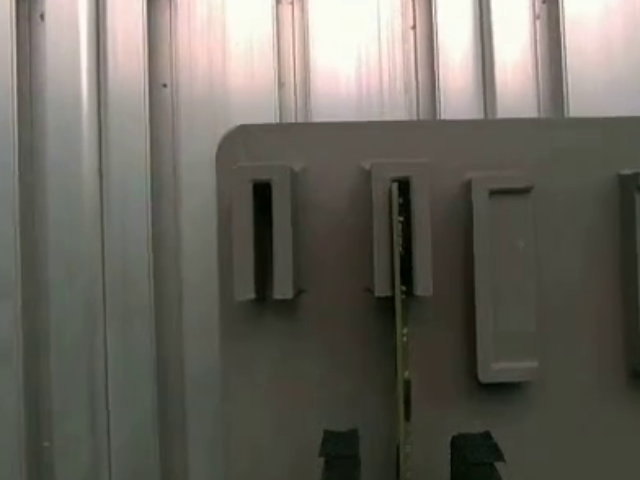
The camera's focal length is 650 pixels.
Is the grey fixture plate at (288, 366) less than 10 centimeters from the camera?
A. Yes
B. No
B.

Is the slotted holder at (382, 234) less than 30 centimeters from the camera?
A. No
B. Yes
B.

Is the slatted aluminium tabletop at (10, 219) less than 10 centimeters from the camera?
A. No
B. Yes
A.

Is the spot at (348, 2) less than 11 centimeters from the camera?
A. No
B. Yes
A.

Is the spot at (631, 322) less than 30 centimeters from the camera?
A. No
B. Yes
B.

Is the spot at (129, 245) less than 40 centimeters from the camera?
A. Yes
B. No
A.

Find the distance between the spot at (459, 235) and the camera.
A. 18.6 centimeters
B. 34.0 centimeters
A.

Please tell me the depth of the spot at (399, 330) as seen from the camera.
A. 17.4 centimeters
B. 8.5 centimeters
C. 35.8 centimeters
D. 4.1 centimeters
A.

